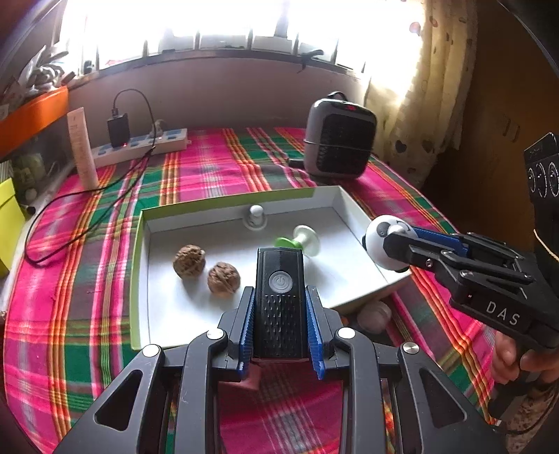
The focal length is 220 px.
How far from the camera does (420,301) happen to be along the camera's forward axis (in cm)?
19.8

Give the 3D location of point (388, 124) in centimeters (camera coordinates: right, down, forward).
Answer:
(40.4, -41.9, 64.4)

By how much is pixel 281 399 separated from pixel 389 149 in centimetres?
83.1

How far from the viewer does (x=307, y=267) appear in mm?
213

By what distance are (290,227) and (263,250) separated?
5.05 inches

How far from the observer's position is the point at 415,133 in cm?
62.0

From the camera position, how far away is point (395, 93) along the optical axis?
0.547 meters

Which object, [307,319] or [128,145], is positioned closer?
[307,319]

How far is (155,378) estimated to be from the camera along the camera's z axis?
52 mm

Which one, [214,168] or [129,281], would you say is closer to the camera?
[129,281]

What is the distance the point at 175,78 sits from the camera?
1.245 ft

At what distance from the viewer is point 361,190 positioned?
0.344m

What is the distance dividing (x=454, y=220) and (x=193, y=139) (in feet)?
3.664

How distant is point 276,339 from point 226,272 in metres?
0.086

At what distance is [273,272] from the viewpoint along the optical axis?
0.382 feet

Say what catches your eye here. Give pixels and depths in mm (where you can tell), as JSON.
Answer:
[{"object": "green-and-white spool", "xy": [300, 239], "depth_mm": 203}, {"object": "plaid cloth", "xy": [87, 279]}, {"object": "small white knob", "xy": [256, 216], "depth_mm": 220}, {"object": "black torch", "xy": [278, 296], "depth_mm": 109}]

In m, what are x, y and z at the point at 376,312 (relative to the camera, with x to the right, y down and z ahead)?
(0.081, 0.062, 0.159)

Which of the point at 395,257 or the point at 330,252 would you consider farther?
the point at 330,252
